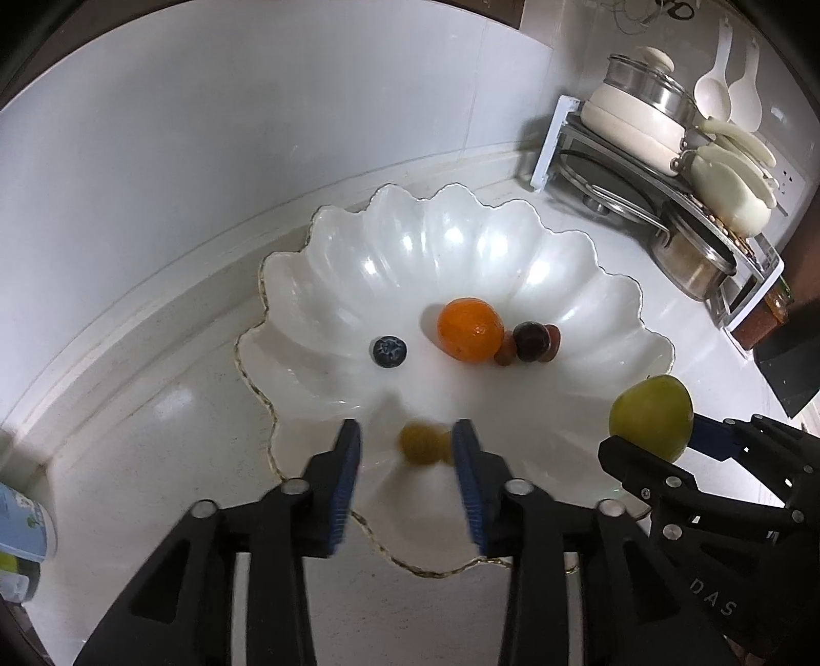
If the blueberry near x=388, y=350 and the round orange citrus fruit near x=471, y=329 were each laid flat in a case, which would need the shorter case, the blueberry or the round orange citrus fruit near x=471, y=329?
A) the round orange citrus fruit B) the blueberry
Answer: B
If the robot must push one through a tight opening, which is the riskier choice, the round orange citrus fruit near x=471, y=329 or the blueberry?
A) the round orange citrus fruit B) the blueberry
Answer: A
